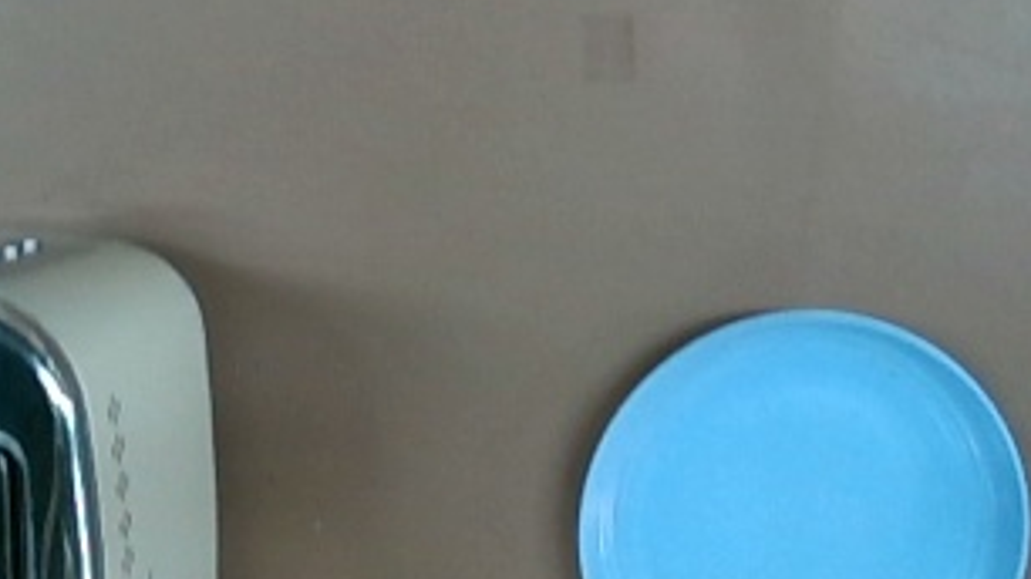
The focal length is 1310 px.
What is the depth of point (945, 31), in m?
0.571
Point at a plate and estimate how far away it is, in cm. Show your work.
Location: (806, 523)
Edges: (585, 572), (1021, 481)
Size in pixels = sqrt((1021 - 585)^2 + (572 - 481)^2) = 445 px
Actual size: about 19.5 cm
Depth = focal length * actual size / size in pixels = 1310 * 19.5 / 445 = 57.4 cm
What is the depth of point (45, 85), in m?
0.573
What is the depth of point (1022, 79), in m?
0.573
